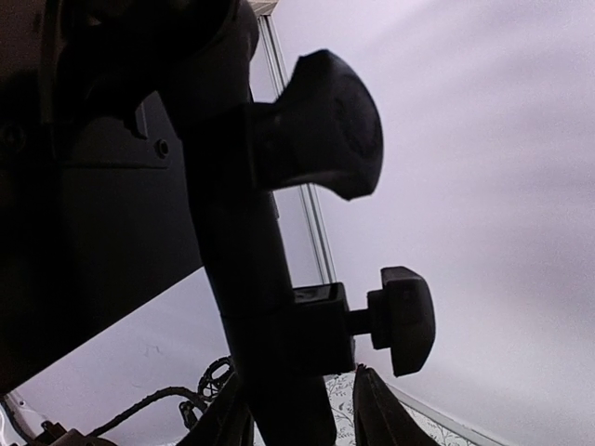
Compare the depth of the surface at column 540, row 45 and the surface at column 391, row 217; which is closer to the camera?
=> the surface at column 540, row 45
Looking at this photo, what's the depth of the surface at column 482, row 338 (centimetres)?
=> 39.1 cm
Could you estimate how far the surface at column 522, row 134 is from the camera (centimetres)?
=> 28.3 cm
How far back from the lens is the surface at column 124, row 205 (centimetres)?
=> 8.5 cm
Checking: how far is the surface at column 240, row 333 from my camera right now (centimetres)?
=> 6.8 cm
